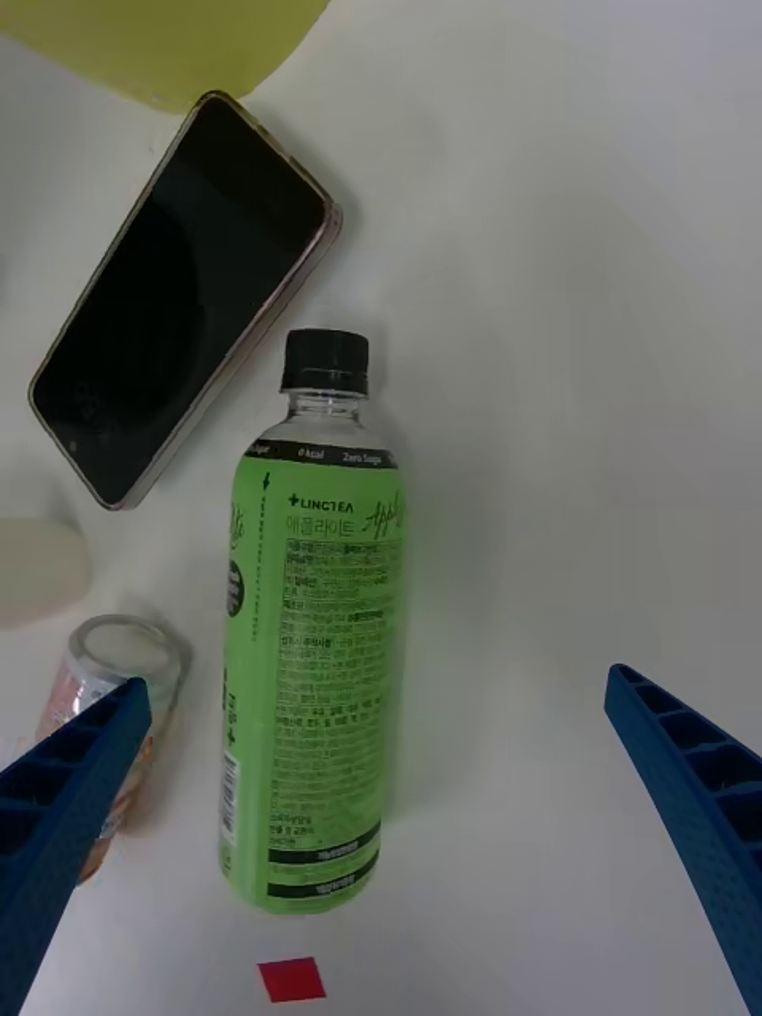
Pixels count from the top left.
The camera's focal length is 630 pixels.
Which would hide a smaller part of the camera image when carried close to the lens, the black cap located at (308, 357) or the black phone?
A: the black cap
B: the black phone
A
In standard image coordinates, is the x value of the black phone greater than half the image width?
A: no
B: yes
A
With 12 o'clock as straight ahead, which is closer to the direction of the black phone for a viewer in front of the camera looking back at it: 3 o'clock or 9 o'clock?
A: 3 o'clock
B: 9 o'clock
A
